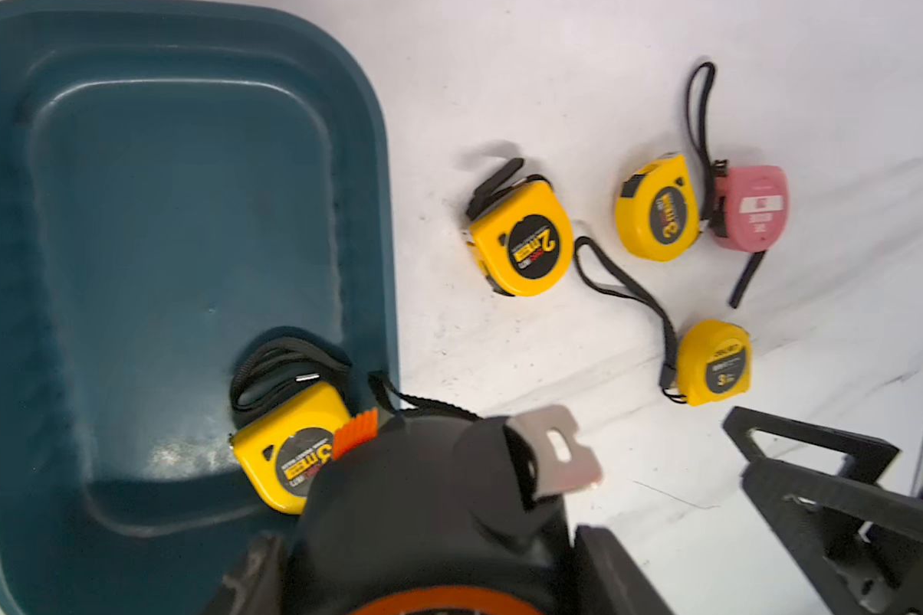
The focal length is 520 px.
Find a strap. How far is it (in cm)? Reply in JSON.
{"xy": [288, 361], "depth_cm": 28.0}
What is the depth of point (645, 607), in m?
0.074
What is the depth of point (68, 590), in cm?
22.2
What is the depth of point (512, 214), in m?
0.294
